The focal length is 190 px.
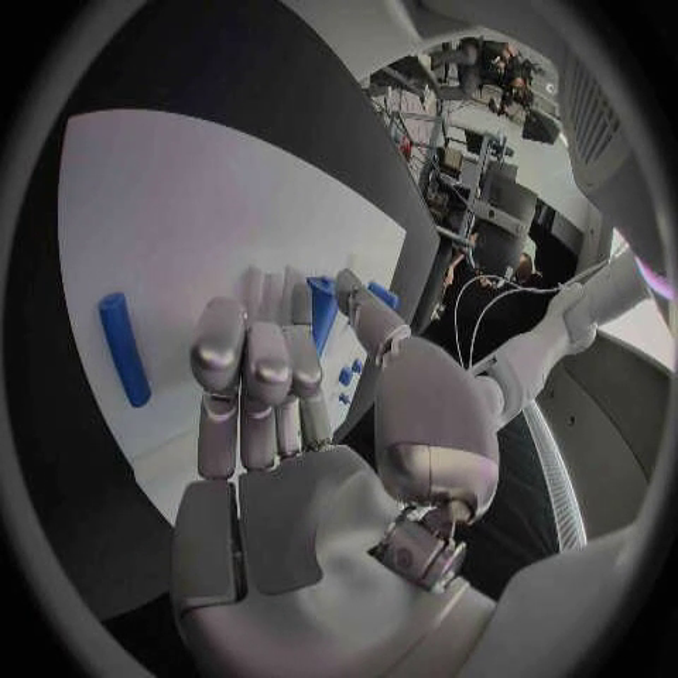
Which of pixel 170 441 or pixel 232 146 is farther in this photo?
pixel 170 441

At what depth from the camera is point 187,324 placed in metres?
0.10

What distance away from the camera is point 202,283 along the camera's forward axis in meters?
0.10

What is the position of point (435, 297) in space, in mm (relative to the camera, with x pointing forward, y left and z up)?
(1410, -834, 269)

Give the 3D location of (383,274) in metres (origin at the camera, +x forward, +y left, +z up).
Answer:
(0.298, -0.082, 0.084)

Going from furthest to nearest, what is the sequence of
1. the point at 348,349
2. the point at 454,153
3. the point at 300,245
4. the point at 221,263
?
the point at 454,153 > the point at 348,349 > the point at 300,245 > the point at 221,263

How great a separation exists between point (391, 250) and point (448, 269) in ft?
4.39

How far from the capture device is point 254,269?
12.3 cm

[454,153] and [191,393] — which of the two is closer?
[191,393]

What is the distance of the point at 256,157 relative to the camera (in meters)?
0.09

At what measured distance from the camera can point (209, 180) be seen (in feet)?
0.25

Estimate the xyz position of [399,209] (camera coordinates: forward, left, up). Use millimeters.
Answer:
(257, -100, 158)

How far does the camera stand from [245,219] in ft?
0.34

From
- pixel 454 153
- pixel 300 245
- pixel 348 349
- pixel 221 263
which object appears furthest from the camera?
pixel 454 153

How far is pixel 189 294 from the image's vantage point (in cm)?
9.3

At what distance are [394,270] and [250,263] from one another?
280mm

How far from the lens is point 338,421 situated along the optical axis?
442 millimetres

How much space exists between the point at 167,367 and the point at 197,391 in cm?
3.1

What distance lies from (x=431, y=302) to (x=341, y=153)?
4.917 feet

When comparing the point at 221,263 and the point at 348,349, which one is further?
the point at 348,349

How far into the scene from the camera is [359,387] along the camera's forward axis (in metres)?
0.47

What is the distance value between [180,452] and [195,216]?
0.491 feet

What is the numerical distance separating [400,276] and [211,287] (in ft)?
1.18
